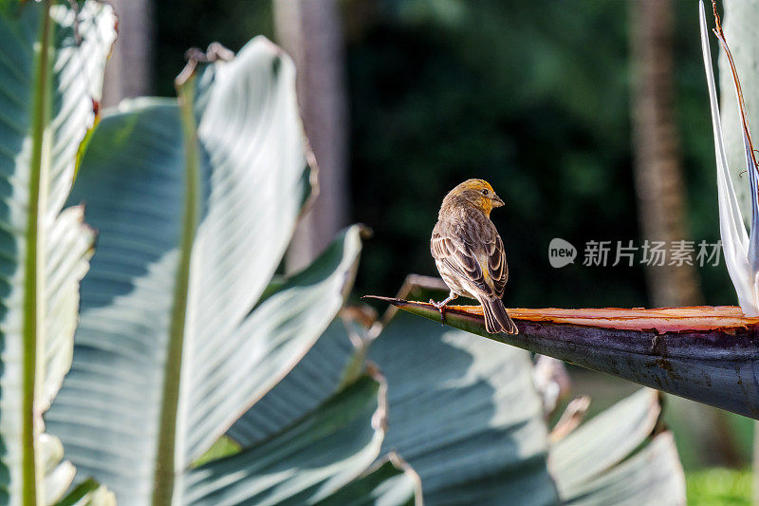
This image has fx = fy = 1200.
the house finch further than 2000 millimeters from cam no
Distance of the spot at (452, 251) relative to the house finch near (472, 252)? Reply in plain English. Straight-line distance, the house finch near (472, 252) to the spot at (452, 251): 14 millimeters.
Find the distance between the spot at (632, 345) and the camera. Use a full sentence. The distance from the camera to the spot at (632, 345) comes out to 820 millimeters.
So how far away from us is the spot at (727, 390) in this picture? Use a full sentence. The camera depth at the spot at (727, 390) is 836 millimeters.
how far away is the spot at (573, 344) from the camera in this shot
Use a full sentence. In camera coordinates, the spot at (573, 344) has a depth of 817 millimeters.
What's the distance from my viewpoint to the spot at (452, 251)? Use a full sentence. From the lens, the spot at (452, 251) is about 860 millimeters away.
